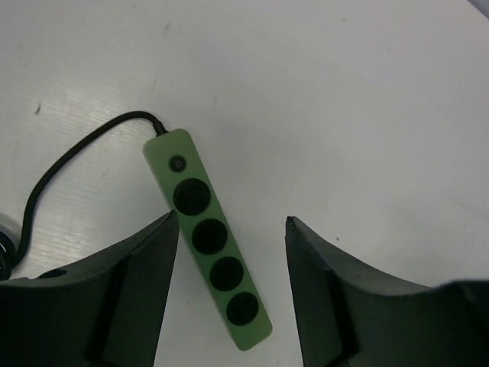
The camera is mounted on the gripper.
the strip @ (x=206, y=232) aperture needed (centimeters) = 4.6
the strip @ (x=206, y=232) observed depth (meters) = 0.303
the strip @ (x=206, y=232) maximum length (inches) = 9.7
